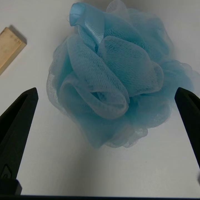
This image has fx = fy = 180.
The Euclidean distance from the small rectangular tan wooden block near (1,51) to point (112,161) measures 21.4 centimetres.
In terms of distance to the camera, between point (106,147) and point (80,85) the larger belongs to point (106,147).
From the lens, the small rectangular tan wooden block near (1,51) is about 23.0 centimetres away.
The camera sees point (75,168) at a depth of 26.1 centimetres.
The distance between the lens and point (112,161) is 26.1 centimetres.
The camera is separated from point (47,105) by 25.3 centimetres.
